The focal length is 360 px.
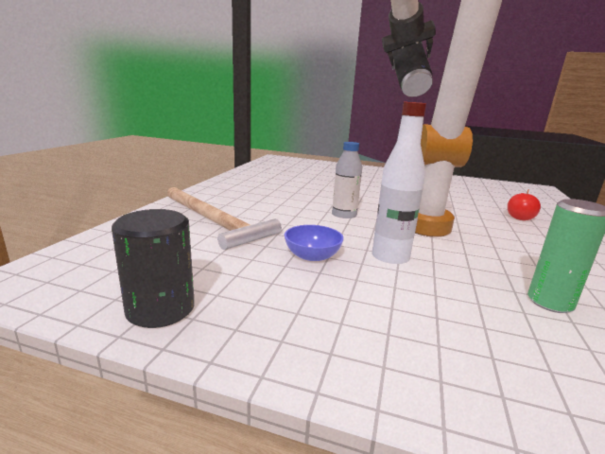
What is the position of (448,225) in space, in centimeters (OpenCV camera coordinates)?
(26.4, -0.3, 65.7)

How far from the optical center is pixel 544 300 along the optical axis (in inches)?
17.79

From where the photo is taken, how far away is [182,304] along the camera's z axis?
1.275 feet

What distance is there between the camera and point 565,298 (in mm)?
438

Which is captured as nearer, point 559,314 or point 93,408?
point 559,314

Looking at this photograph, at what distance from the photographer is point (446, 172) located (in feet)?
2.08

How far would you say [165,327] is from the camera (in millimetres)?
385

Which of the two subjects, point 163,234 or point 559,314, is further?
point 559,314

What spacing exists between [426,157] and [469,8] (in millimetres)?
220

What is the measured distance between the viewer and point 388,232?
1.764 feet

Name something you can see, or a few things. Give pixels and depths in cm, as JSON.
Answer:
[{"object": "bottle", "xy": [401, 190], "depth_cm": 51.1}, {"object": "can", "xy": [154, 267], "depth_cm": 35.4}, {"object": "jar", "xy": [412, 69], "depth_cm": 85.1}]

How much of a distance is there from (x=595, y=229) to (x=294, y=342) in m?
0.35

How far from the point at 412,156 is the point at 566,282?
24.0 centimetres

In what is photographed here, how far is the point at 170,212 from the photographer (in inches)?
15.56

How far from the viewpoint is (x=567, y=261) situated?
1.394 feet

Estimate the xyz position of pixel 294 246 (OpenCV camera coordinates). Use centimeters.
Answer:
(-1.2, 2.8, 52.2)

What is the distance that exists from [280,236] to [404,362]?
1.065 feet
